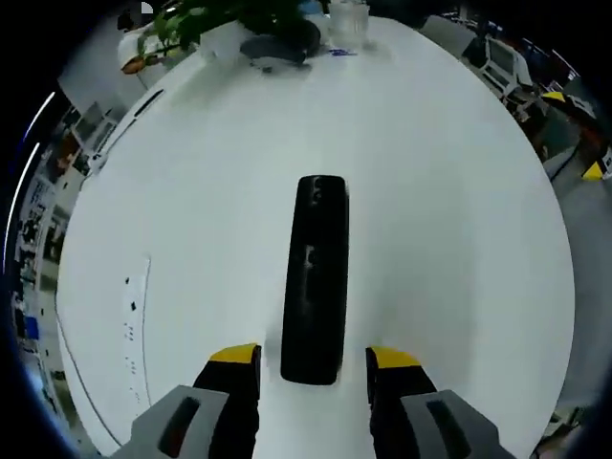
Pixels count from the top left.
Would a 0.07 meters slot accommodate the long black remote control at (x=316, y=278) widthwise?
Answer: yes
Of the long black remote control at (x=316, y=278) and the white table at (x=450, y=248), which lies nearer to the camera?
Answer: long black remote control
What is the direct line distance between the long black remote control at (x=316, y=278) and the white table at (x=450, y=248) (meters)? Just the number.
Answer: 0.123
